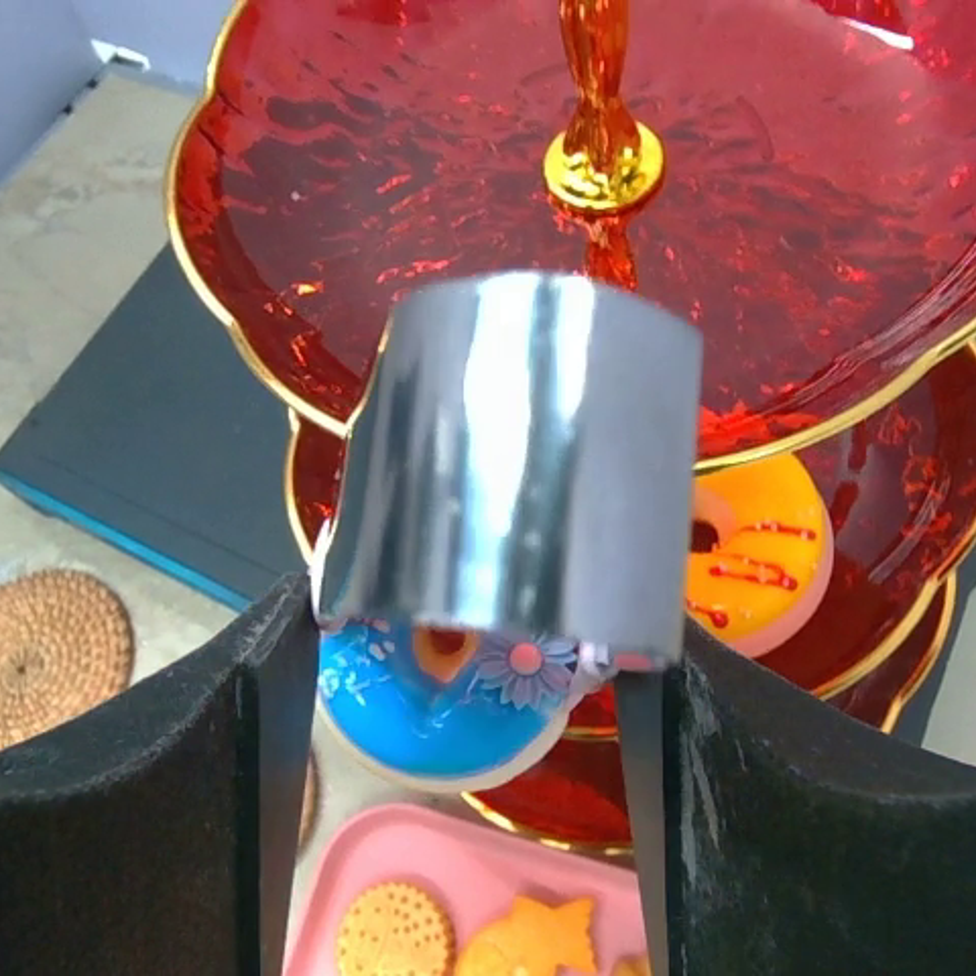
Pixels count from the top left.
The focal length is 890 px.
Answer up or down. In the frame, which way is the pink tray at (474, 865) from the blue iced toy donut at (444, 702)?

down

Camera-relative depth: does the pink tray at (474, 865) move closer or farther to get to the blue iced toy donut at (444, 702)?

closer

